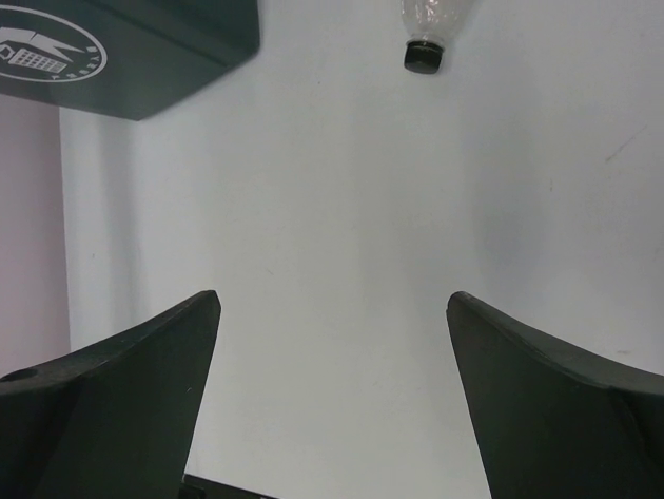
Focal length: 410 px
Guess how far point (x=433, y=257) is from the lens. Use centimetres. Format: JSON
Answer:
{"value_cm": 35.7}
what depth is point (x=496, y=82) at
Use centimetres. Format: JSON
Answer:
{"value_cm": 32.8}
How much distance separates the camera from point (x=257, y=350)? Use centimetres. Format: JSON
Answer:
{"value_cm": 47.9}
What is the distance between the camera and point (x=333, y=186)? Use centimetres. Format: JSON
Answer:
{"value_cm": 41.8}
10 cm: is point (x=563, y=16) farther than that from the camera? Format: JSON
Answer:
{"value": true}
